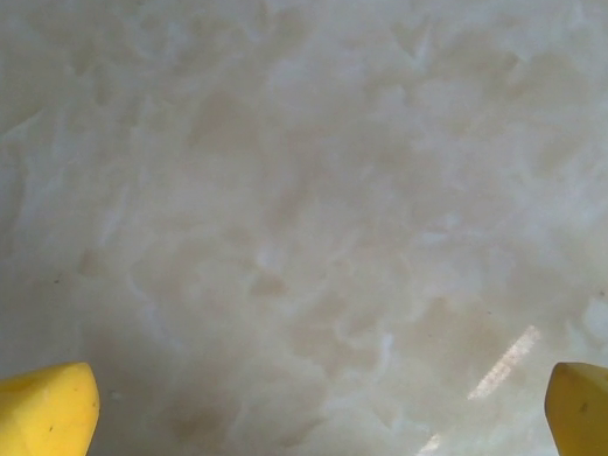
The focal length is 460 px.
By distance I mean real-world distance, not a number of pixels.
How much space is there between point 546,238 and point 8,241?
0.232m

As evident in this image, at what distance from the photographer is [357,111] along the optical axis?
19.3cm

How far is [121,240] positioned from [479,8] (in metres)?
0.182

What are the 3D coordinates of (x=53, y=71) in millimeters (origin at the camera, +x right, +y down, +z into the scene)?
(-111, -69, 203)

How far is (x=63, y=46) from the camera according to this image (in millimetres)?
203

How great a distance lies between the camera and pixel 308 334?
0.195 m

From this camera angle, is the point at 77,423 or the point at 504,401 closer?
the point at 77,423

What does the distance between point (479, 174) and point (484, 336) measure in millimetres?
68

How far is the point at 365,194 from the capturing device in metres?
0.193

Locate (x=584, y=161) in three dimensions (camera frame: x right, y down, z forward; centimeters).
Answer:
(11.7, -2.8, 18.5)

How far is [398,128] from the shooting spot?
19.1 centimetres

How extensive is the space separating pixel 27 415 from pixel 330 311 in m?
0.131

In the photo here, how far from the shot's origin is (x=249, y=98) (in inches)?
7.74

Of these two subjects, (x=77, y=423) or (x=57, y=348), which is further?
(x=57, y=348)

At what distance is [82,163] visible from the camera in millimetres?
203

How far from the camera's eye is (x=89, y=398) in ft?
0.311

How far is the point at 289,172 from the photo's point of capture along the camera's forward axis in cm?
19.5

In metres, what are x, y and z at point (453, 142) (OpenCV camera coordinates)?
(0.063, -0.036, 0.190)

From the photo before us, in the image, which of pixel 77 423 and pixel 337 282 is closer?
pixel 77 423

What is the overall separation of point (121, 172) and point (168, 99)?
0.037 m

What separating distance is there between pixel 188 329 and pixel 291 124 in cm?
9.8
